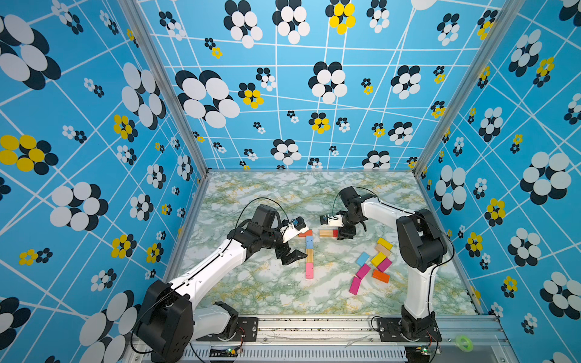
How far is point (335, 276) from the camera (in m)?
0.868
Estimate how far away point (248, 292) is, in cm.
83.3
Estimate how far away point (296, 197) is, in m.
1.116
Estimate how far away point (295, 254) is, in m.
0.686
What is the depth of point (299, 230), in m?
0.694
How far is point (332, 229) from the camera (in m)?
0.989
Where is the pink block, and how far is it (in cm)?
(309, 267), 88.5 cm
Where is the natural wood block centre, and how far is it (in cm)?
(323, 233), 97.6 cm
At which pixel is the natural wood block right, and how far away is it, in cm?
(379, 248), 93.3 cm
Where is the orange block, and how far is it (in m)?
(376, 273), 0.879 m
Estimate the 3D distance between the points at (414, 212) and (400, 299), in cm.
42.2
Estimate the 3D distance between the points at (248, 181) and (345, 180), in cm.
51.8
